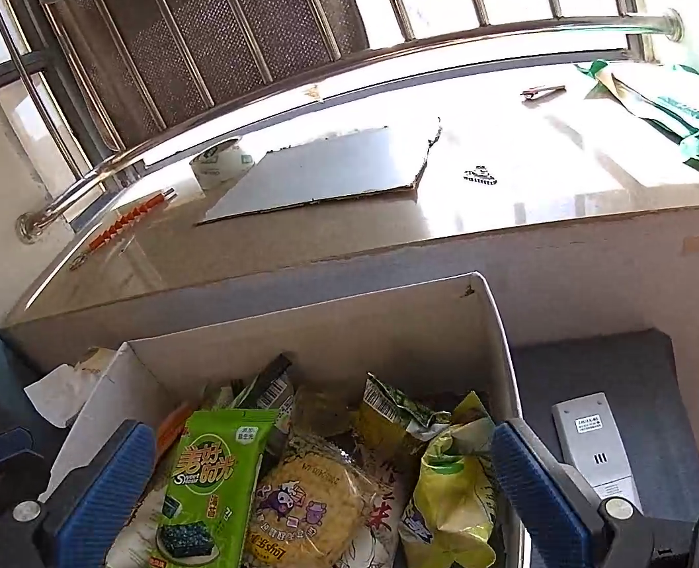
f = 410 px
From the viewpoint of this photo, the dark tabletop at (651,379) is 26 cm away.
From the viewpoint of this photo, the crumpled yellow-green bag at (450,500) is 18 cm away.
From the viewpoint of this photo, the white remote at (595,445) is 22 cm away.
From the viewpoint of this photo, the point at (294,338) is 28 cm away.
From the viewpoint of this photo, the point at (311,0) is 55 cm away.
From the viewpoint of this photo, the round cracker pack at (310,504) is 21 cm away.
